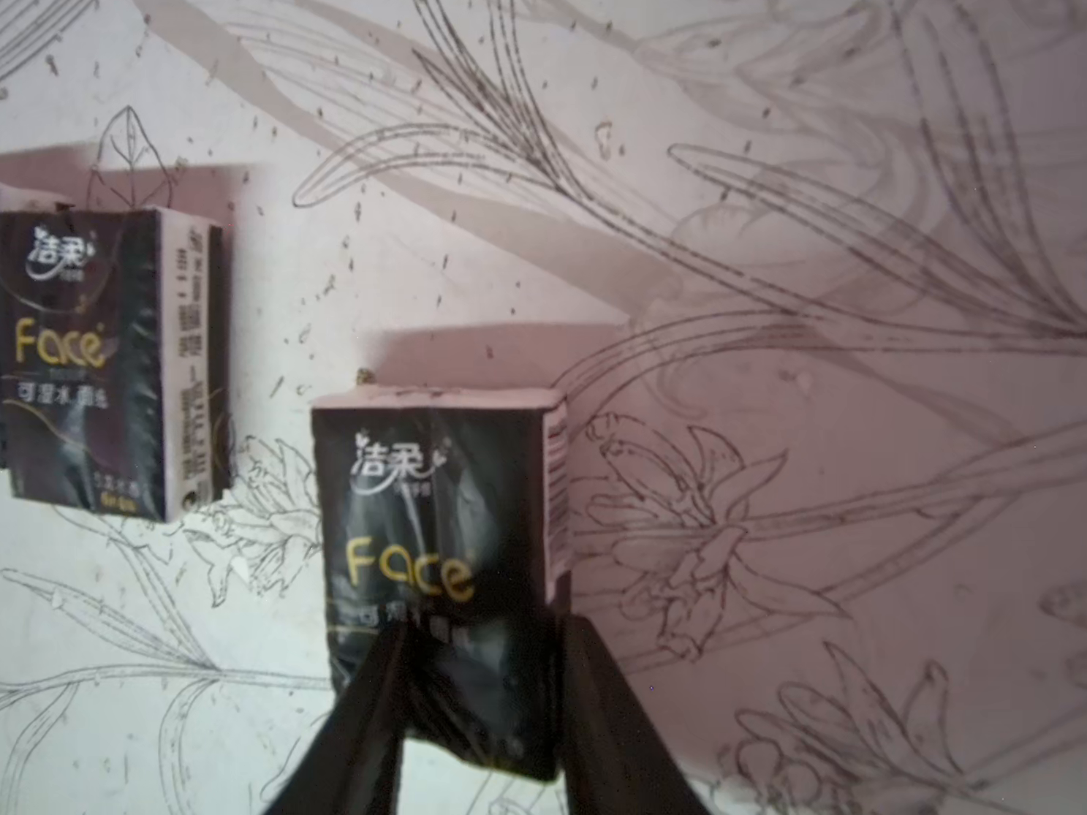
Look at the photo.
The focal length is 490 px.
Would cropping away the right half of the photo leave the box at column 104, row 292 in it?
Yes.
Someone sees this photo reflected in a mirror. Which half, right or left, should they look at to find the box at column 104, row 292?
Right.
